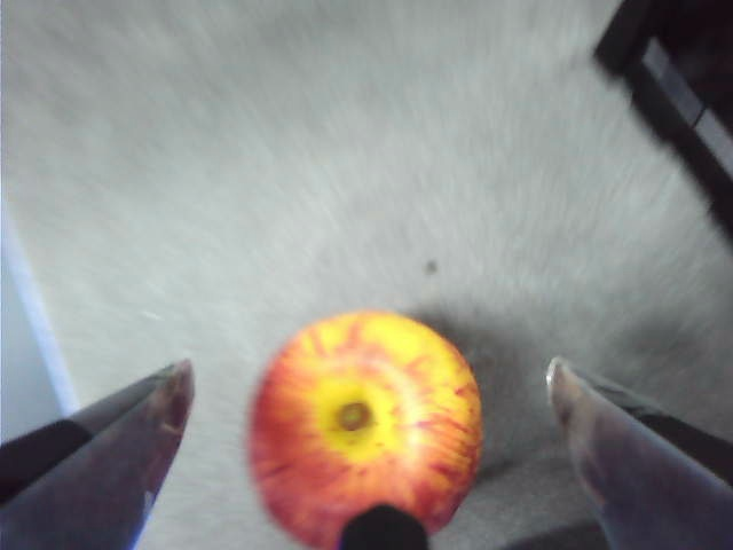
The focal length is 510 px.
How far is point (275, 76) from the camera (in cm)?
22.7
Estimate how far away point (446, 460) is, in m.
0.13
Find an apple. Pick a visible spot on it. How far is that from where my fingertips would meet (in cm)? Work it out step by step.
Where the fingertips would meet: at (375, 373), depth ≈ 13.4 cm
Apple: at (364, 417), depth ≈ 13.4 cm
Forward = object depth - fingertip depth = 13.4 - 13.4 = 0.0 cm
Right of the fingertips ≈ -0.3 cm
Down from the fingertips ≈ 1.2 cm
Total distance = √(forward² + right² + down²) = √(0.0² + (-0.3)² + 1.2²) = 1.2 cm
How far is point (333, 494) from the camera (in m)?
0.13
